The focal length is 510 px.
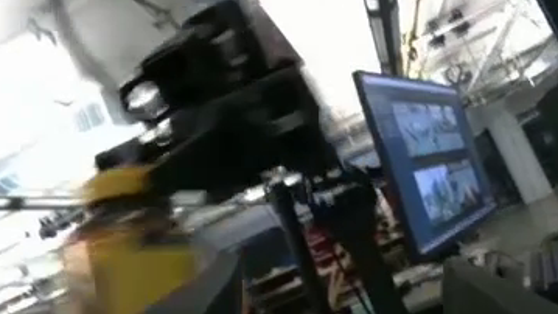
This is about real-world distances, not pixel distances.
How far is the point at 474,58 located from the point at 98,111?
3420mm

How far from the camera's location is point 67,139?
4.346 metres

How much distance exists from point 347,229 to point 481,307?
602 mm

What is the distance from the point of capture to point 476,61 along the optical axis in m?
4.744

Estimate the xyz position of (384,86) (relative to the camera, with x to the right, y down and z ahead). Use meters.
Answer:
(0.238, -0.157, 1.131)

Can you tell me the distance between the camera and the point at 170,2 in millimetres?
3574

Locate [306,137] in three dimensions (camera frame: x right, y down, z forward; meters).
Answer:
(0.017, -0.011, 0.304)

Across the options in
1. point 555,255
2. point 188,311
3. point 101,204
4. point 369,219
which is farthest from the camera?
point 555,255

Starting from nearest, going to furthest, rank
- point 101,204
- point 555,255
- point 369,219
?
point 101,204
point 369,219
point 555,255

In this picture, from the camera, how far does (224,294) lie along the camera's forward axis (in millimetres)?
87

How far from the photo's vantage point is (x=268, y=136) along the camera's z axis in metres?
0.309

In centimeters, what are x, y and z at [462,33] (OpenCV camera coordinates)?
(173.6, -116.2, 475.9)

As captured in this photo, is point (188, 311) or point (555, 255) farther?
point (555, 255)

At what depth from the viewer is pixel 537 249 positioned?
49.69 inches

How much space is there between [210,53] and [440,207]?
0.894m

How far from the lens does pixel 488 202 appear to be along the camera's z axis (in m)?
1.422

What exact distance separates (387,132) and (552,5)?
18.26 inches

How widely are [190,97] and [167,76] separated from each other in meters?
0.021

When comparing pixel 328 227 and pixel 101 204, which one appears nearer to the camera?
pixel 101 204

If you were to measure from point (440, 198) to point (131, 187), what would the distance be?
98.7cm

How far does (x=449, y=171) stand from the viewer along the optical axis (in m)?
1.256

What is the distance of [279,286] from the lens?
5.250 metres
